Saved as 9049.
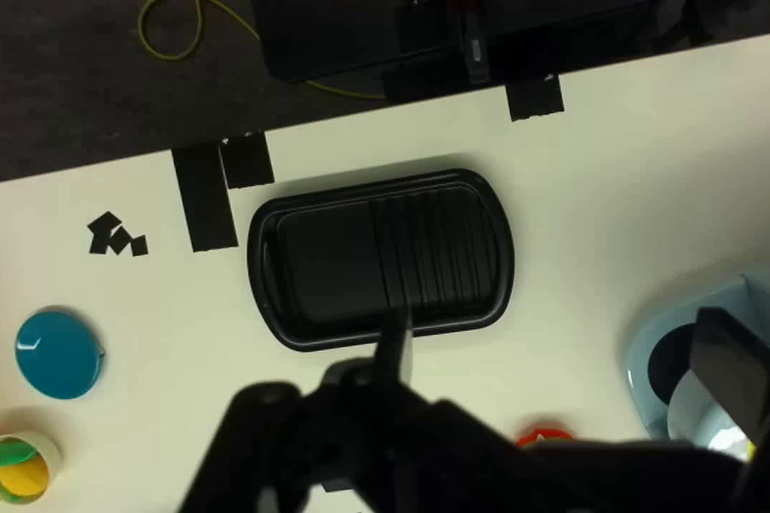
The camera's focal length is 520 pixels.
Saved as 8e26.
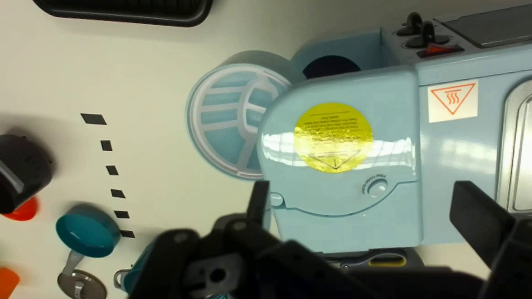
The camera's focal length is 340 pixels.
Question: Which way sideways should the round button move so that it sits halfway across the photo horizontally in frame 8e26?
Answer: Left

